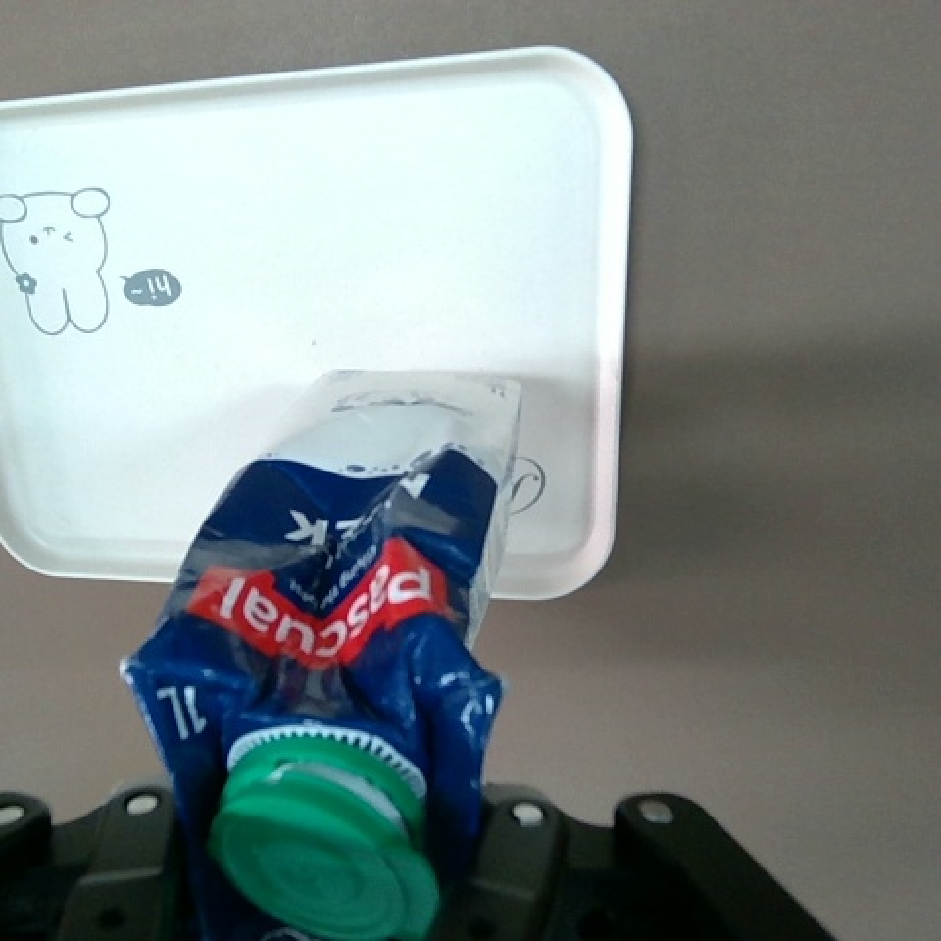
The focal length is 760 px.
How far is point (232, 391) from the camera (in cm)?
35.0
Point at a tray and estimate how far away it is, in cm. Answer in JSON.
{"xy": [279, 255], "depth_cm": 32.5}
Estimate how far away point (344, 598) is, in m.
0.136
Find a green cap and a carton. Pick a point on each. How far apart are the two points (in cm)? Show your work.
Green cap: at (324, 845), depth ≈ 10.6 cm
Carton: at (347, 589), depth ≈ 13.7 cm
Difference in the image plane ≈ 3.2 cm
Depth difference = 13.7 - 10.6 = 3.1 cm
Straight-line distance = √(difference in the image plane² + depth difference²) = √(3.2² + 3.1²) = 4.5 cm
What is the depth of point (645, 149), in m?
0.285
